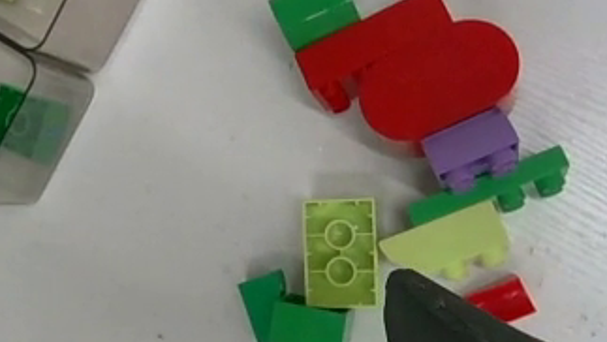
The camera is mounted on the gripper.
Prompt: Is the purple brick at pixel (474, 149) wider than a width of 3.6 cm?
Response: No

Prompt: Should the purple brick at pixel (474, 149) be moved right or left so that it lands in the horizontal middle of the photo?
Response: Left

